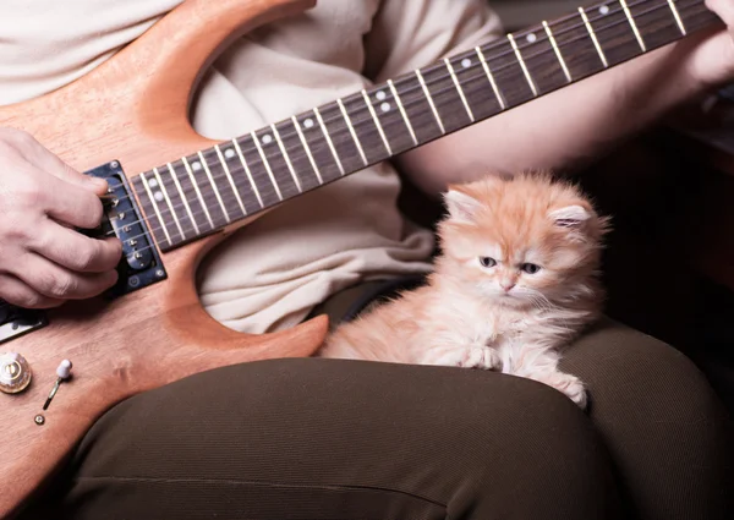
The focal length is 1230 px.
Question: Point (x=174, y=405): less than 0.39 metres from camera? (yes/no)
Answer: No

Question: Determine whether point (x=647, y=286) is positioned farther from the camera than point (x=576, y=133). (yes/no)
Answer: Yes

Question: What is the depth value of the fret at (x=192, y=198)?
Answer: Approx. 0.871 metres

